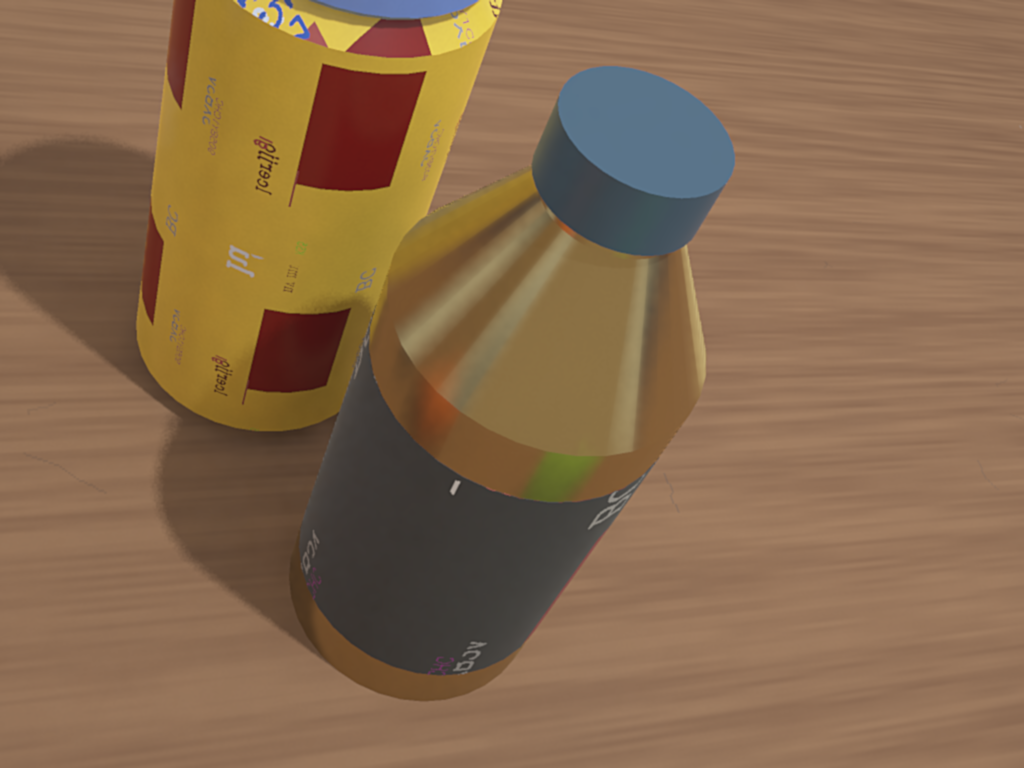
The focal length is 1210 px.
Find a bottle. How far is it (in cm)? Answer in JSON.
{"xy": [512, 392], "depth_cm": 20.2}
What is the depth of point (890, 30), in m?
0.55
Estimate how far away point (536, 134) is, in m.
0.43
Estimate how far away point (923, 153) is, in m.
0.50
